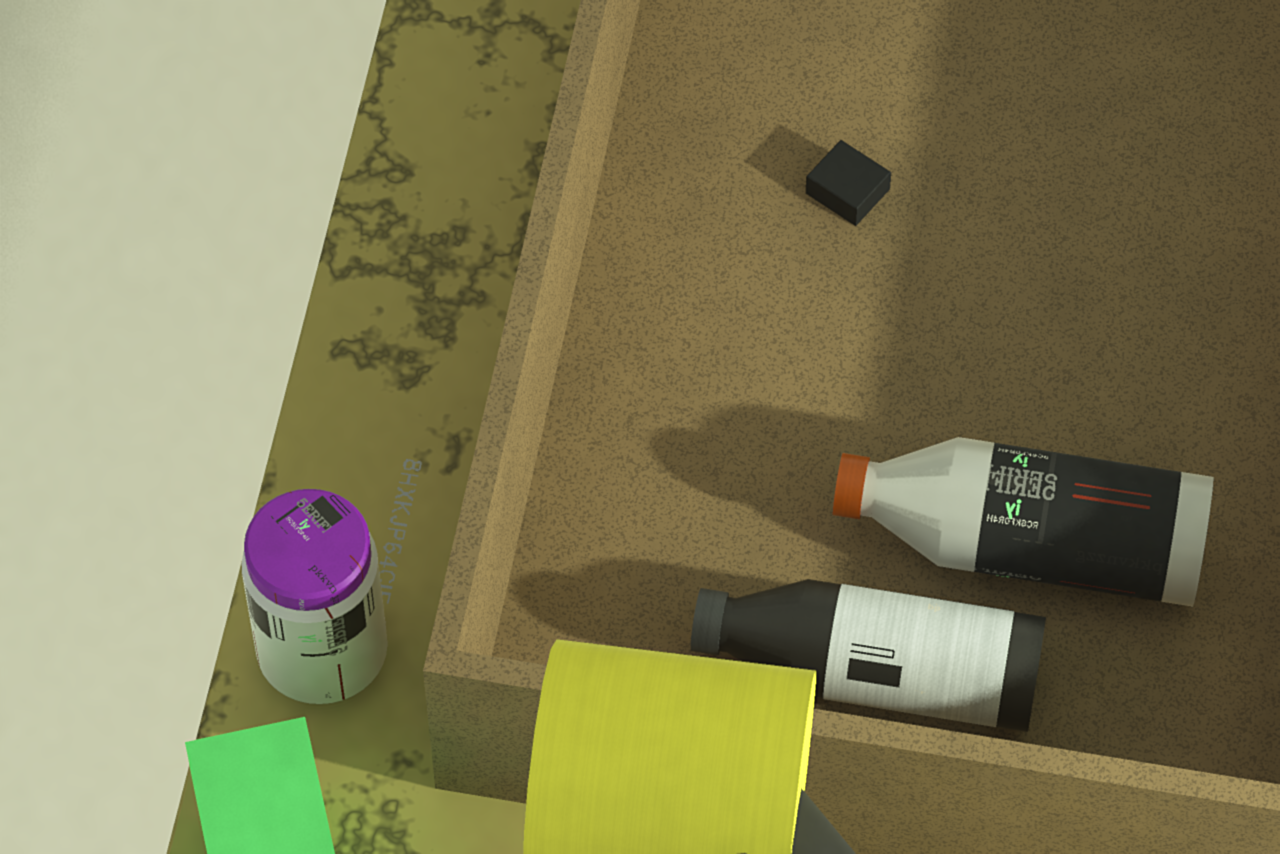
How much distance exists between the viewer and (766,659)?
2.022 meters

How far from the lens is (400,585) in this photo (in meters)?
2.087

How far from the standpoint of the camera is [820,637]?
2.011 meters

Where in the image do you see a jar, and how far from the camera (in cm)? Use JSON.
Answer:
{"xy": [314, 596], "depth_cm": 196.4}

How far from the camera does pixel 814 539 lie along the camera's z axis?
2.095 metres

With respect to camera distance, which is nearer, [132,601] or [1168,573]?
[1168,573]

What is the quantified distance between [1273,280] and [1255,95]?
0.365ft

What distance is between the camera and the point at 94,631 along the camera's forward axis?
282.6 cm

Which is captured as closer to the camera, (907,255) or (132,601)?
(907,255)

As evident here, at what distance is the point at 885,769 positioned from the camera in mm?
1929

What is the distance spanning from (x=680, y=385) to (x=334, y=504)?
227 millimetres

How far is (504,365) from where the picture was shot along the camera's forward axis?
2009 millimetres

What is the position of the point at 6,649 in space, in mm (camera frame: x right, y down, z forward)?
(-408, 143, 2819)

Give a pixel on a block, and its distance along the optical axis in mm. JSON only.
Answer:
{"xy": [848, 182], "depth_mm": 2179}

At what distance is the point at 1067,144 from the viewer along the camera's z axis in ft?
7.250

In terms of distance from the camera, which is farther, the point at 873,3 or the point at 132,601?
the point at 132,601

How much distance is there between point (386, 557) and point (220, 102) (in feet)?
3.272

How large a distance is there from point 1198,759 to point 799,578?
20.8 cm

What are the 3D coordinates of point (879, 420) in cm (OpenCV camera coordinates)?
(11.7, -0.3, 212.9)
